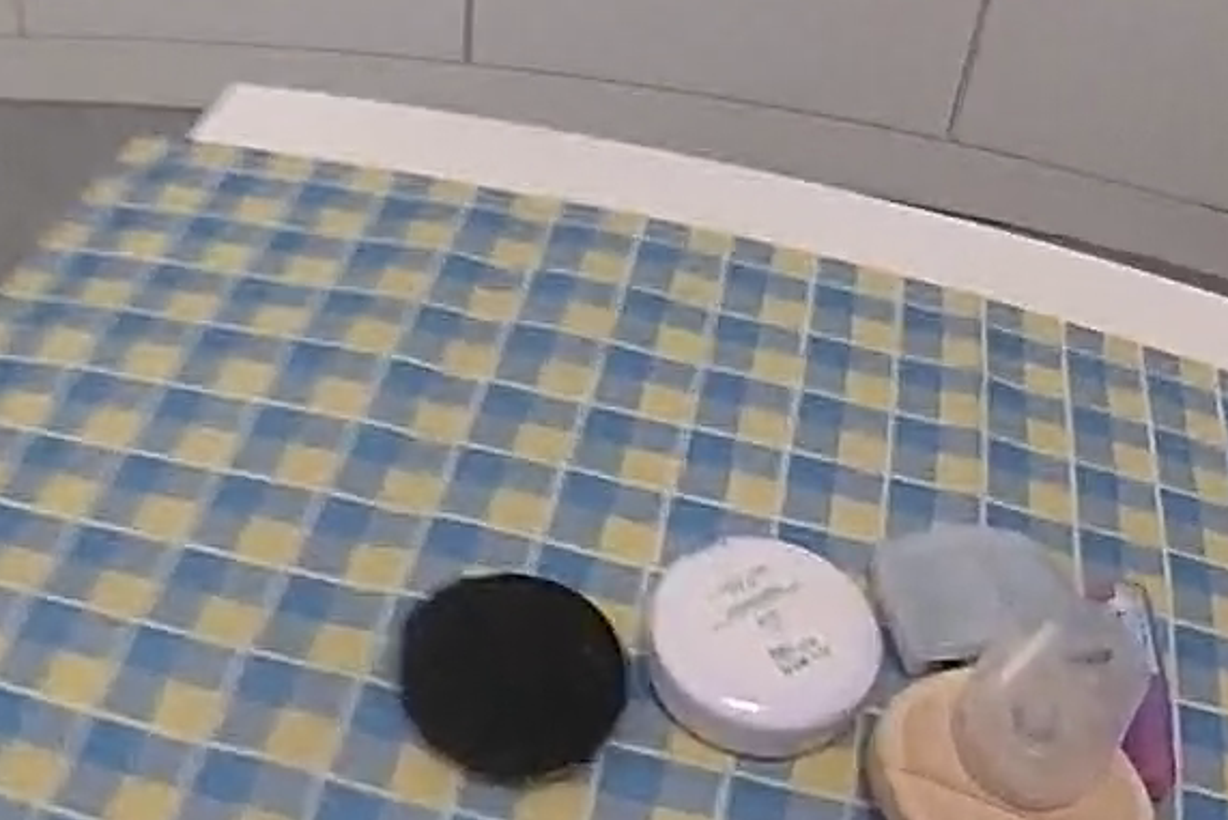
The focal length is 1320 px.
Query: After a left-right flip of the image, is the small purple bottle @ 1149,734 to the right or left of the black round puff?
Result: Left.
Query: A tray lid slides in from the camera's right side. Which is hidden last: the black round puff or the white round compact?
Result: The black round puff.
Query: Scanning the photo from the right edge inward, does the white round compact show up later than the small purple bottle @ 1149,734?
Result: Yes.
